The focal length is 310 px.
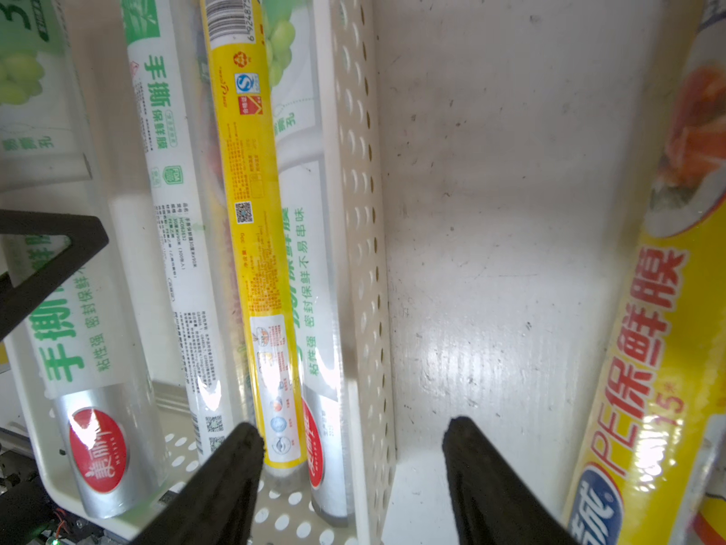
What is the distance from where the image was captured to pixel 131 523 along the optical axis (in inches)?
7.10

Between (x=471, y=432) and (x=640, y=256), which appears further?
(x=640, y=256)

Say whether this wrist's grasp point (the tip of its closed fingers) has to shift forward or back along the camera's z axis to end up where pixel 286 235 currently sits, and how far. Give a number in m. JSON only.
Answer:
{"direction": "forward", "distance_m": 0.057}

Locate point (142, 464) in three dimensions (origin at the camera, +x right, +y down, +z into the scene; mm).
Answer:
(-146, 118, 193)

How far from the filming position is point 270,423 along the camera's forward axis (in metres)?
0.188

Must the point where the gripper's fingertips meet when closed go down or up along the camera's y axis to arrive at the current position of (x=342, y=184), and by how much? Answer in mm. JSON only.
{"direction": "up", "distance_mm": 79}

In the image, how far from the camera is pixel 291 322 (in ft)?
0.579

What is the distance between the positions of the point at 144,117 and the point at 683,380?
27.9cm

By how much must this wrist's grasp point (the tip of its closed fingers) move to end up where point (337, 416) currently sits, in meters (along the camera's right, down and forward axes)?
(-0.013, 0.022, 0.069)

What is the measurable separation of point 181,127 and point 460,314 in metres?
0.186

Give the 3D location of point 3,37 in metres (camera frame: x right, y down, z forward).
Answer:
(-0.169, -0.102, 0.131)

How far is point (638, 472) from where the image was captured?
13.9 centimetres

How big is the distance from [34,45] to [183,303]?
139 mm

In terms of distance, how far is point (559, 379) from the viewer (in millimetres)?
171

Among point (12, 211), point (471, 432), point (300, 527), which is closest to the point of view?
point (471, 432)

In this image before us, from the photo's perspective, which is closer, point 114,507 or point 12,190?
point 12,190

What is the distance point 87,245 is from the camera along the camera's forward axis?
16.0 centimetres

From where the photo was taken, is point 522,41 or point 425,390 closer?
point 522,41

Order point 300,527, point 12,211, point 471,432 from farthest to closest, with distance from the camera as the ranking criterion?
point 300,527
point 12,211
point 471,432

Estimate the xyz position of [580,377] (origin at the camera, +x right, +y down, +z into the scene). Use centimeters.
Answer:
(11.3, 5.1, 16.8)

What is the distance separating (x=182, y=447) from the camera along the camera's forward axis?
227 millimetres

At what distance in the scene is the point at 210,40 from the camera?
0.148 metres

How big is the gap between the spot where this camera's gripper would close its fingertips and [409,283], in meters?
0.103

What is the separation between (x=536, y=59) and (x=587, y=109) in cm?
3.2

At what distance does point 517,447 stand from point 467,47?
8.03 inches

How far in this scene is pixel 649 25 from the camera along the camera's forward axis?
134mm

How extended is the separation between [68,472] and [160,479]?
7.8 cm
